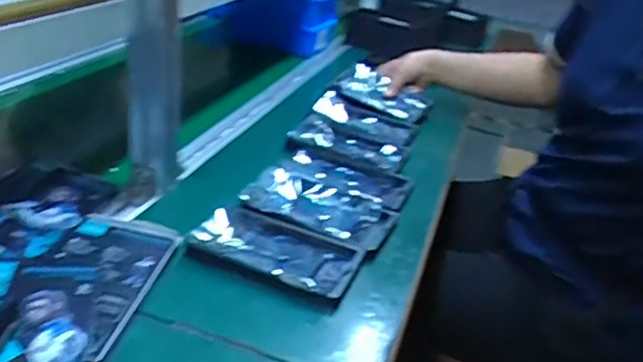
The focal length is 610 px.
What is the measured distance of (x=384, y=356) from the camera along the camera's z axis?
50.3 cm

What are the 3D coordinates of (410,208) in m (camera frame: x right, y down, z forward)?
(0.106, 0.033, 0.720)

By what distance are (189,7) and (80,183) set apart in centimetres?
87.0

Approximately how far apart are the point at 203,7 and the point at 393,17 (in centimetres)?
44.8

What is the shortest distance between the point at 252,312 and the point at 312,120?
17.19 inches

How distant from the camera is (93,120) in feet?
4.574

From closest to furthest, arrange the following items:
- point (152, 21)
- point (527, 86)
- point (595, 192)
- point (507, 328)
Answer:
point (152, 21) → point (595, 192) → point (507, 328) → point (527, 86)

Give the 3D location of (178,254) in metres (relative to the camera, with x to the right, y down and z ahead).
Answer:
(-0.136, 0.070, 0.576)

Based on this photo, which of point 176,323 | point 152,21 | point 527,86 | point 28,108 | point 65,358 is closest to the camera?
point 65,358

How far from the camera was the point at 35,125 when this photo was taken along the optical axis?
1384 mm

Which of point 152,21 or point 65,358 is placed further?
point 152,21

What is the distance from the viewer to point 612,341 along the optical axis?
0.817 m

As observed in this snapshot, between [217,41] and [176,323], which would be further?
[217,41]

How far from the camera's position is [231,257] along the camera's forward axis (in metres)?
0.589

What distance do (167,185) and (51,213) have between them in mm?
148

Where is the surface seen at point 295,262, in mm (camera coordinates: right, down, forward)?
(-25, 81, 600)

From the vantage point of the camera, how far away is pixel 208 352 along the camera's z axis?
19.30 inches

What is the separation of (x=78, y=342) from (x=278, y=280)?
19.8 cm

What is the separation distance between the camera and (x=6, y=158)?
1.314 meters

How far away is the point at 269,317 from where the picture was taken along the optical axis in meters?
0.543

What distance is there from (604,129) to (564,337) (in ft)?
0.929

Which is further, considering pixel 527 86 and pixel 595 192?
pixel 527 86

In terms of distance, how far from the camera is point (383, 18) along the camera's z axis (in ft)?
4.813
